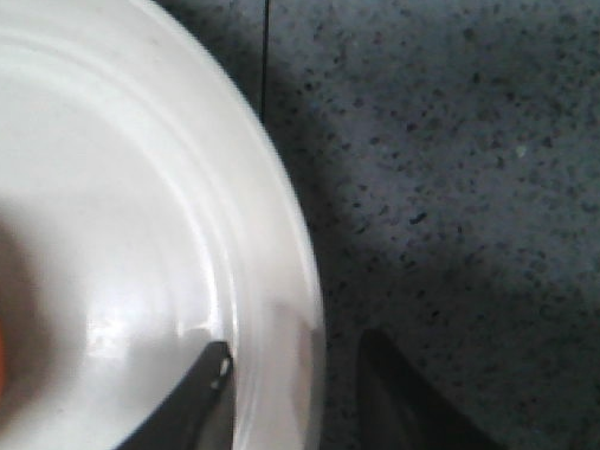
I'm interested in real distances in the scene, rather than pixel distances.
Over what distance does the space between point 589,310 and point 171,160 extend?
11.3cm

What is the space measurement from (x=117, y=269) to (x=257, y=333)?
4.2cm

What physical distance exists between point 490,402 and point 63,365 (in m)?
0.113

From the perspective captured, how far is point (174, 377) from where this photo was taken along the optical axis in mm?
153

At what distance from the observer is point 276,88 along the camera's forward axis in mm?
156

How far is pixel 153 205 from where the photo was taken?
0.504 ft

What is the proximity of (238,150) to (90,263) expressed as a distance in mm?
55

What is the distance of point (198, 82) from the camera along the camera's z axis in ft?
0.436

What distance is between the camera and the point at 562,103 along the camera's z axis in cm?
15.1

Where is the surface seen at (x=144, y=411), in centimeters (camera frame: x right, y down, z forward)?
(-4.1, 4.9, 15.3)

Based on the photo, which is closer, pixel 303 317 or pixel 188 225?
pixel 303 317

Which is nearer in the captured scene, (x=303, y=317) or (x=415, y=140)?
(x=303, y=317)

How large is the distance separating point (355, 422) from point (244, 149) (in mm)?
77

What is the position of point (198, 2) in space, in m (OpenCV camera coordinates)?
(-0.028, -0.060, 0.158)

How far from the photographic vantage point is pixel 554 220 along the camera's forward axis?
0.151m

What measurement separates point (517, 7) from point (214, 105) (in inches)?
3.28

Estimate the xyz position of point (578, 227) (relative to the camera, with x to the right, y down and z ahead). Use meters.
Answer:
(0.071, 0.001, 0.150)

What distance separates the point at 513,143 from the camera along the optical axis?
5.97 inches

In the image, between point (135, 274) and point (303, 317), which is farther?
point (135, 274)

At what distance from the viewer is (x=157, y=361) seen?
154 millimetres

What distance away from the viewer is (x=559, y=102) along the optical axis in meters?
0.151
